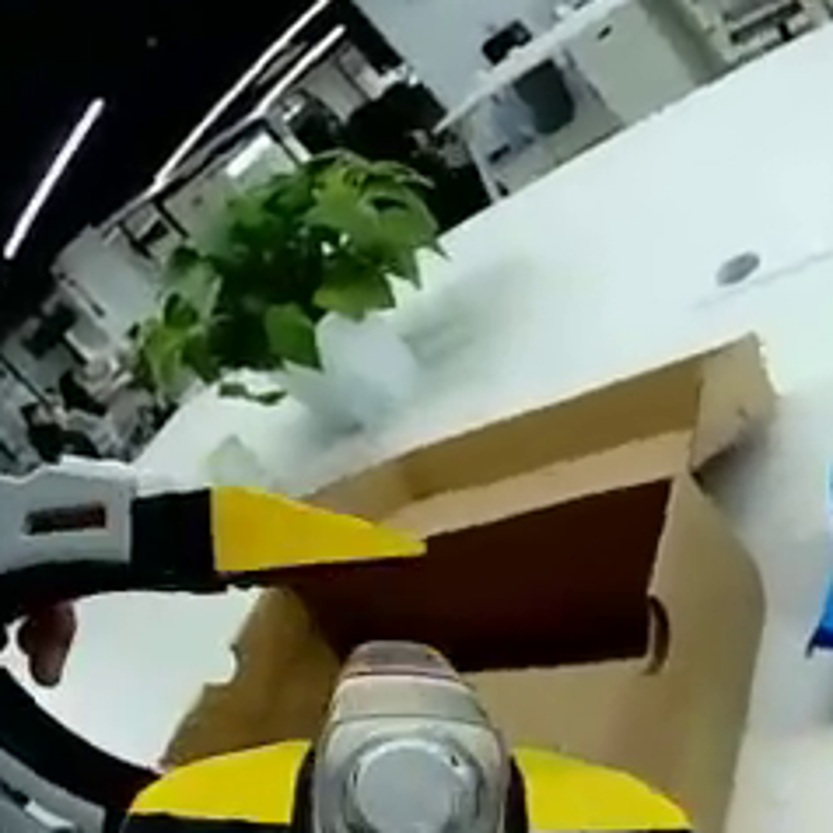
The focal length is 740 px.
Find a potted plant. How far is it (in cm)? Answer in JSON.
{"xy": [281, 295], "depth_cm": 74.0}
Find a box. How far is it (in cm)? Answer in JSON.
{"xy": [586, 582], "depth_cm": 33.5}
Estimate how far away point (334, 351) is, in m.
0.803
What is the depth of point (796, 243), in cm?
50.0
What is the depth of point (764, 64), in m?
0.860
